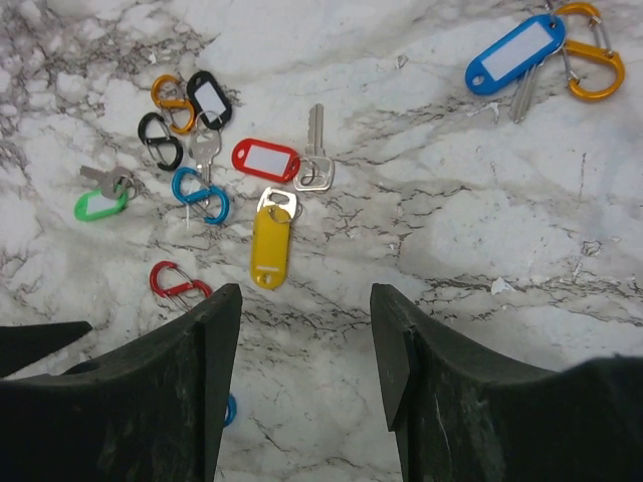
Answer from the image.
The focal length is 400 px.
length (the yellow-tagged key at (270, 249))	2.3 inches
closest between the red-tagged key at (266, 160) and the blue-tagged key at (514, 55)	the blue-tagged key
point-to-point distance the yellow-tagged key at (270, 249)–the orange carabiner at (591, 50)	7.4 inches
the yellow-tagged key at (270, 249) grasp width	0.8 inches
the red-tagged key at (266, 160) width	0.9 inches
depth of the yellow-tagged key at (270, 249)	9.0 inches
